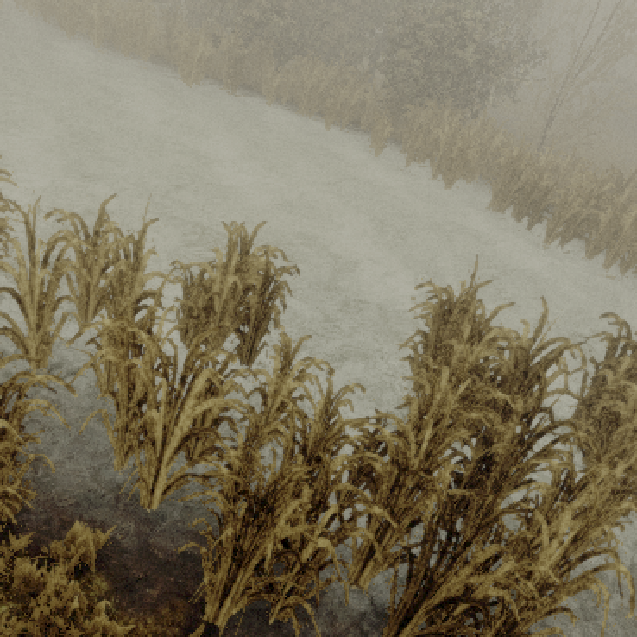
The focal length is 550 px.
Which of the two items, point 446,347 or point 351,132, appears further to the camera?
point 351,132

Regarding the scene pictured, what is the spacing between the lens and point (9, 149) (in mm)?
11118

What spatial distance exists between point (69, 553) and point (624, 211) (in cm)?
1536

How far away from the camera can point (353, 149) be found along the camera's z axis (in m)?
18.7

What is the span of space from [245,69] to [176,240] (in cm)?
1553

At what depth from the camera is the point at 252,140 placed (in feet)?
54.2

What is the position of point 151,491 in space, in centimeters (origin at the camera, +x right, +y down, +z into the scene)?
(-152, 155, 476)

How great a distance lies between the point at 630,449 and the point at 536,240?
1011 centimetres

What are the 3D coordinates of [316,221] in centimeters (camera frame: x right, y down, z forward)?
(-11, -213, 1250)

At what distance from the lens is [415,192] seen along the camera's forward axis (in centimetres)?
1646

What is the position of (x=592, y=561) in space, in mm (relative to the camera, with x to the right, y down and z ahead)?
(2939, 2657, 6166)

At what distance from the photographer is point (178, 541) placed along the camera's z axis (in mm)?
4702

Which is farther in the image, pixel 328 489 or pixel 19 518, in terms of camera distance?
pixel 19 518

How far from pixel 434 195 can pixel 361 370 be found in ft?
32.8

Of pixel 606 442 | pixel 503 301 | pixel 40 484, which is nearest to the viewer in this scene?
pixel 40 484

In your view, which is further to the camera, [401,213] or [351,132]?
[351,132]

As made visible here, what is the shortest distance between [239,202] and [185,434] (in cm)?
855

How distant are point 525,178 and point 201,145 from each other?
905 centimetres

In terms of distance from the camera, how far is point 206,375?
413 centimetres

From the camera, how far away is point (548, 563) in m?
4.00

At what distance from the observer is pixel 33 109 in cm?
1351

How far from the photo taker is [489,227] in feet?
51.1

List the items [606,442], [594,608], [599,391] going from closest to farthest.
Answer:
[594,608] < [606,442] < [599,391]
